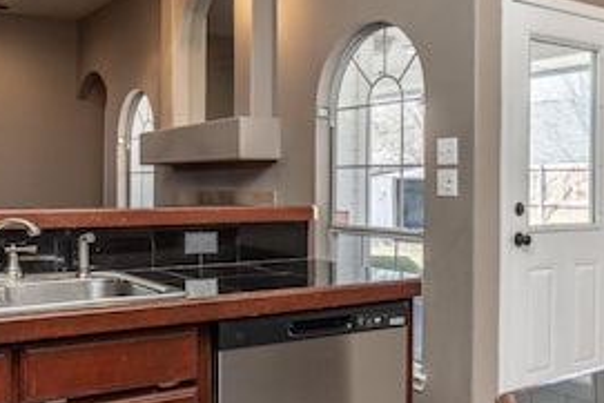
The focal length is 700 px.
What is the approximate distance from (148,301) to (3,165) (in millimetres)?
6170

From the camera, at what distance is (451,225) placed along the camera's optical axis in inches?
124

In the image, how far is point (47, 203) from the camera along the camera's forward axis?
292 inches

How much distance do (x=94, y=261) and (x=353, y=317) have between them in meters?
0.83

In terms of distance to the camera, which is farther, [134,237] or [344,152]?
[344,152]

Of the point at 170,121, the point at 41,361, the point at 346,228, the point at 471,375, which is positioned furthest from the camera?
the point at 170,121

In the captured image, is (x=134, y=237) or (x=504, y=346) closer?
(x=134, y=237)

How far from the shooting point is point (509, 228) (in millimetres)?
3186

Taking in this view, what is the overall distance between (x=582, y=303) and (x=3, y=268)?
2.74m

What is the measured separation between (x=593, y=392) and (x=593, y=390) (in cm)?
1

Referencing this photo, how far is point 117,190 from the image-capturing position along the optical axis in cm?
685

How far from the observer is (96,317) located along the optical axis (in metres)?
1.51

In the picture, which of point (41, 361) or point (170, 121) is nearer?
point (41, 361)

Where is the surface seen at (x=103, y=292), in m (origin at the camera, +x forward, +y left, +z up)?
(2.04, 0.58, -0.27)

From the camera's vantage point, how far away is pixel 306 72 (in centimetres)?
400

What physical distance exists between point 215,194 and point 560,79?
2.46 metres

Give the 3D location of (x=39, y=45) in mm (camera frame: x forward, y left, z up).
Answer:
(7343, 2765, 1635)

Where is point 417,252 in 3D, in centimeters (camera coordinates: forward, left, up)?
(347, -57, -25)

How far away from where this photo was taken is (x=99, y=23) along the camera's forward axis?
23.0 ft

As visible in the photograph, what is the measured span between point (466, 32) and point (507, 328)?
4.34 ft

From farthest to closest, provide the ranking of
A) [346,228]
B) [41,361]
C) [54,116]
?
[54,116], [346,228], [41,361]

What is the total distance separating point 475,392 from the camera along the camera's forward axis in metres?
3.06

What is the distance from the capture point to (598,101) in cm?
359
